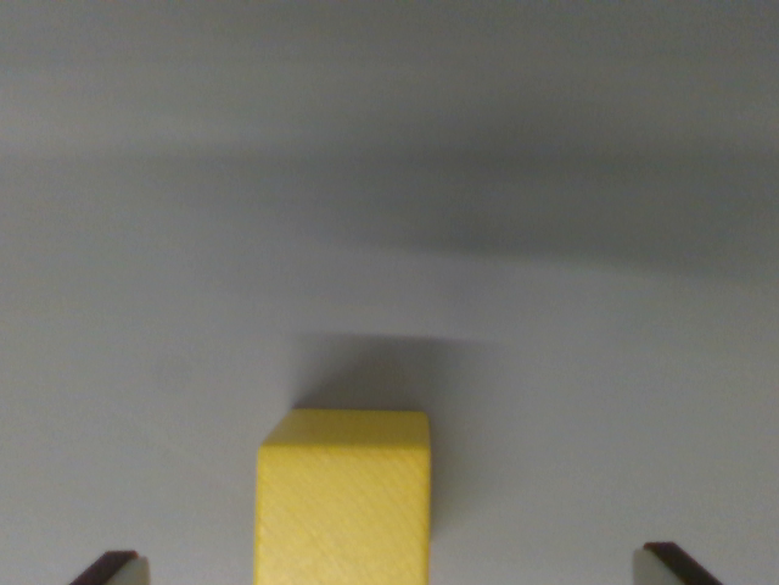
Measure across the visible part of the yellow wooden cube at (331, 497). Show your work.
True size ≈ 4.3 cm
Opposite edges: (256, 497), (430, 497)
Size in the image = 430 - 256 = 174 px
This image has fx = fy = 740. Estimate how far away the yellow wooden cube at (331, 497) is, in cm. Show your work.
Depth = focal length × true size / size in the image = 740 × 4.3 / 174 = 18.3 cm
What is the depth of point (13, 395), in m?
0.230
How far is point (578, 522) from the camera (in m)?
0.227
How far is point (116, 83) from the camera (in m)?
0.220
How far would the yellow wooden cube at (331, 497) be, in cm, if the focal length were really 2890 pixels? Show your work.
Depth = focal length × true size / size in the image = 2890 × 4.3 / 174 = 71.4 cm
